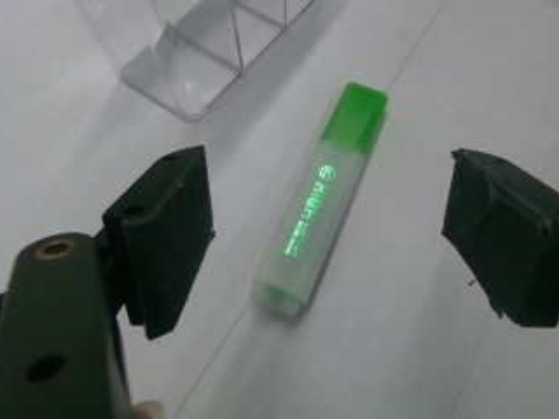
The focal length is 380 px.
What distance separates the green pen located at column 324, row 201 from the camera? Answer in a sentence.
It's roughly 168 mm from the lens.
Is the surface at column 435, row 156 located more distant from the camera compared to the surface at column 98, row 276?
Yes.
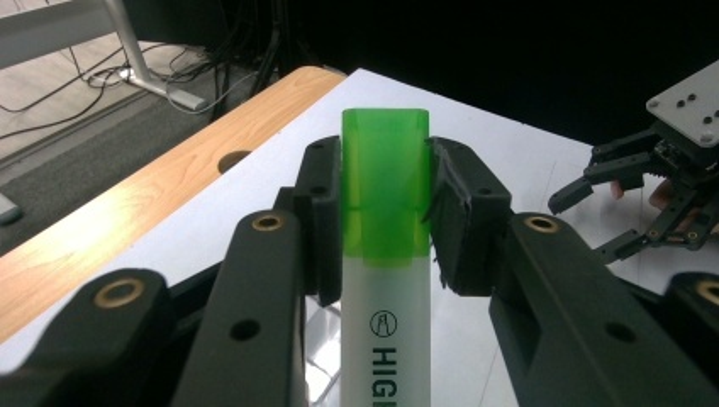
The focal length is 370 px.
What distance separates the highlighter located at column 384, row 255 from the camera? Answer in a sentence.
It's roughly 98 mm from the lens.
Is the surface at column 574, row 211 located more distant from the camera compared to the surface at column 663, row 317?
Yes.
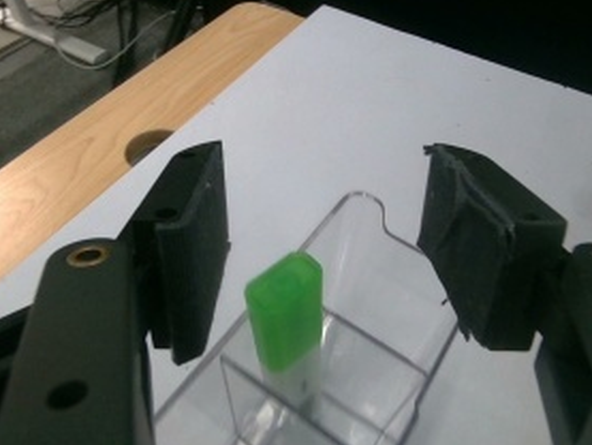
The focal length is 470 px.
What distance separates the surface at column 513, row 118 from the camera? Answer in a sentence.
It's roughly 384 mm from the lens.
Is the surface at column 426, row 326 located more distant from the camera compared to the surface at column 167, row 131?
No.
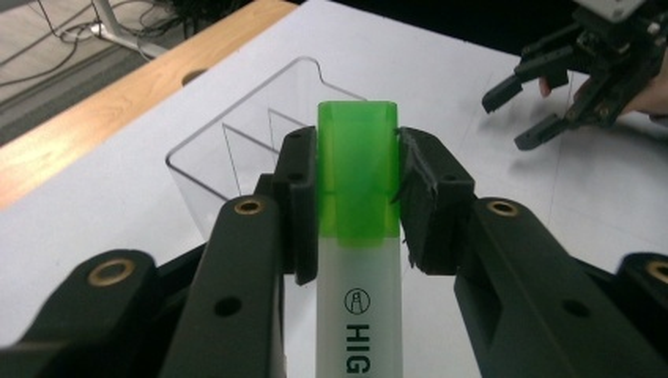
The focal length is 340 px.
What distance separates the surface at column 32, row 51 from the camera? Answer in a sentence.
It's roughly 1483 mm from the lens.
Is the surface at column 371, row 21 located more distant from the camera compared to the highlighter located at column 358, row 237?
Yes.
